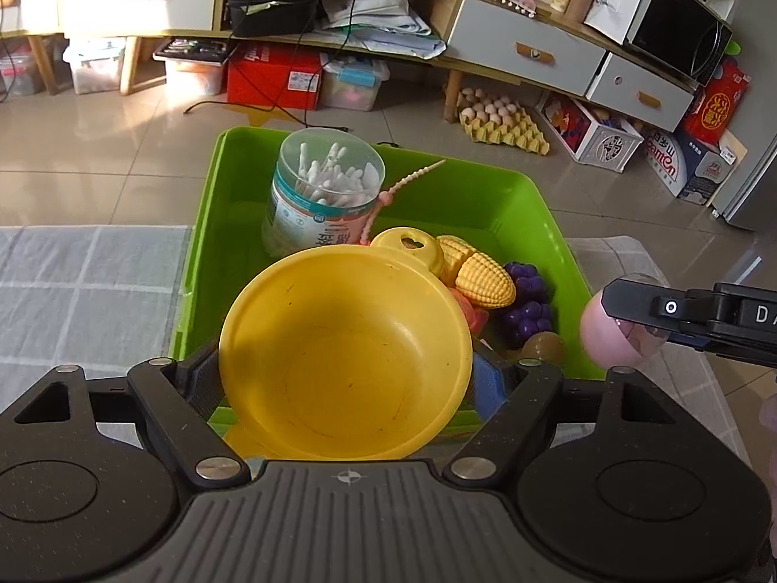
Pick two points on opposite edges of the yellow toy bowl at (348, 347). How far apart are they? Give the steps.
Physical span ≈ 7.5 cm
Opposite edges: (219, 352), (471, 352)
Span in pixels = 471 - 219 = 252 px
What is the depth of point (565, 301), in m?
0.279
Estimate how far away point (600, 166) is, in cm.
127.2
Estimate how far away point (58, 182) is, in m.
0.749
